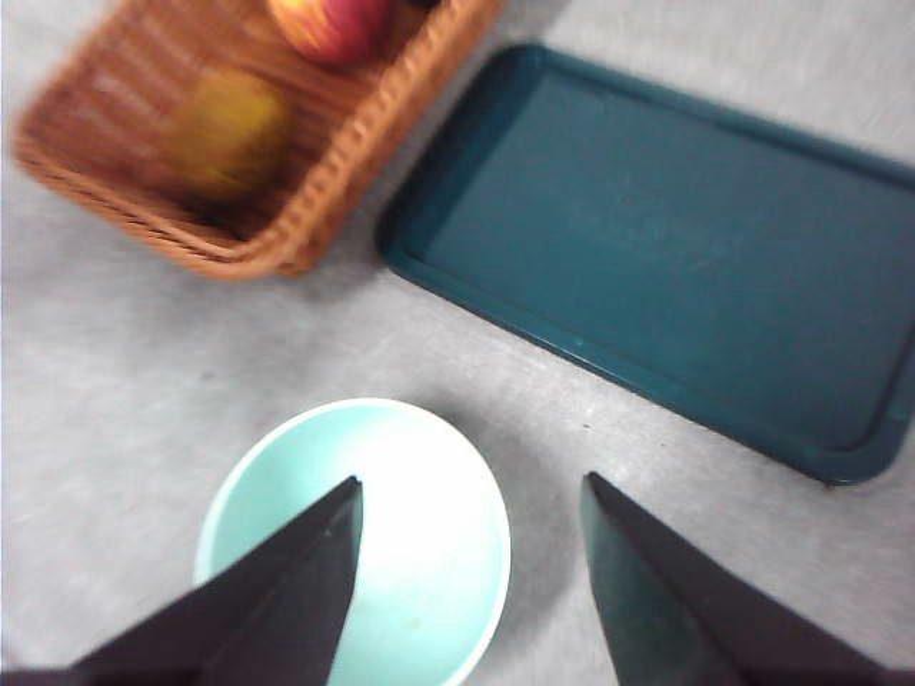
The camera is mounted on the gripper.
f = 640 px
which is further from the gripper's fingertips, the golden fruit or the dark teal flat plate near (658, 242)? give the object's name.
The golden fruit.

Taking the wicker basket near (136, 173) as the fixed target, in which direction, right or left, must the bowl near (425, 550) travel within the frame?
Left.

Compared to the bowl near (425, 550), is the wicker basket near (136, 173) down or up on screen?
Up.

